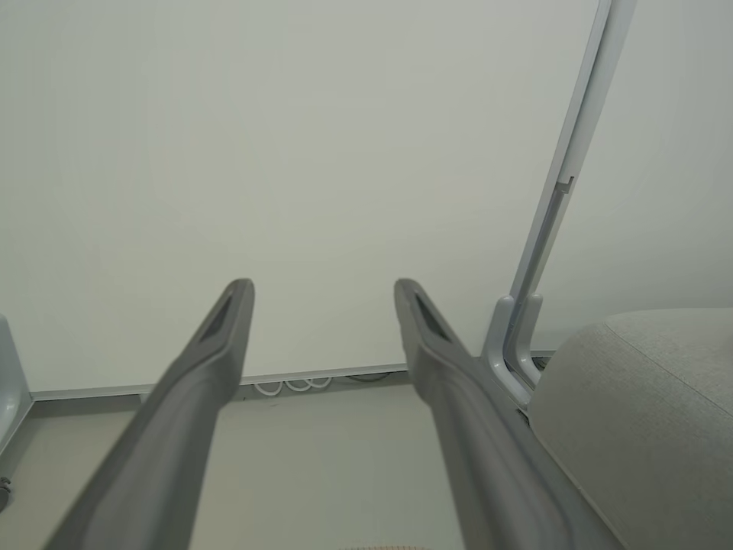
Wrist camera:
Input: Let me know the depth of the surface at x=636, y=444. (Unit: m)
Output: ~0.484 meters.
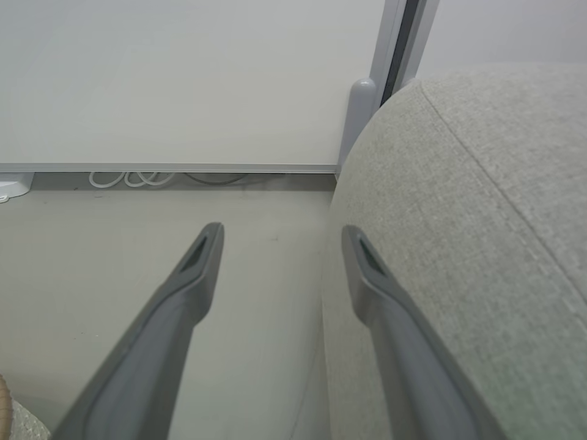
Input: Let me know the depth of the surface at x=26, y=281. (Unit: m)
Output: ~0.439 meters.
